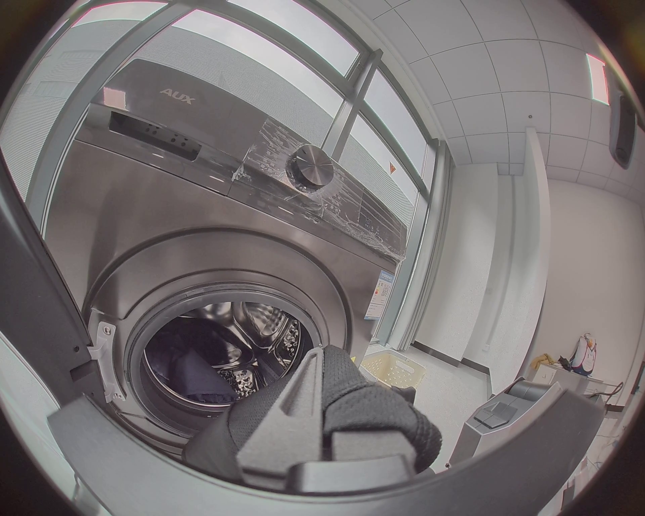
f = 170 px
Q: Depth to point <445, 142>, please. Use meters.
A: 1.96 m.
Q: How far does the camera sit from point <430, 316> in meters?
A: 2.02 m.
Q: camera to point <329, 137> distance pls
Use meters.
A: 1.05 m.
